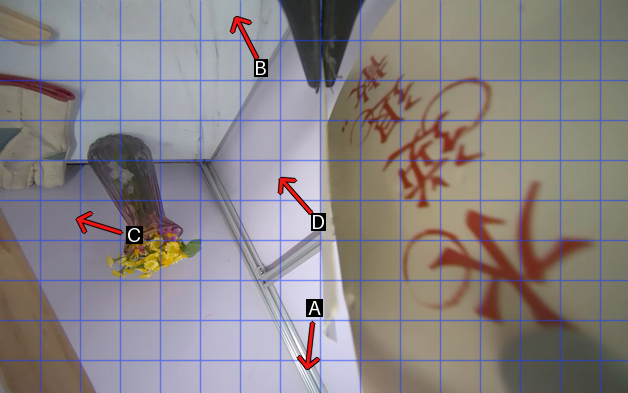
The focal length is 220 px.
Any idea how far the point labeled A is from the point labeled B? Looks like 0.748 metres.
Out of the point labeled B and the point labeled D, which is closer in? the point labeled B
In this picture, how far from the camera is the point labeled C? I'd estimate 0.449 metres.
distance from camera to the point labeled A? The camera is 0.580 metres from the point labeled A.
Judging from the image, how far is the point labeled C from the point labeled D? That's roughly 0.423 metres.
